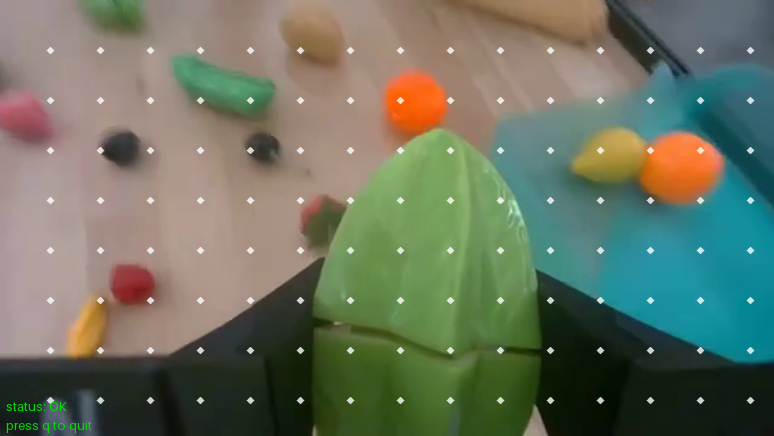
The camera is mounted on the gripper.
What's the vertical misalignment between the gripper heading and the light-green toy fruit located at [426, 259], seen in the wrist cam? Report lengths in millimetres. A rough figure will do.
20 mm up.

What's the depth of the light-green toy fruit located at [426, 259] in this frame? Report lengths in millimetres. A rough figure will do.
79 mm.

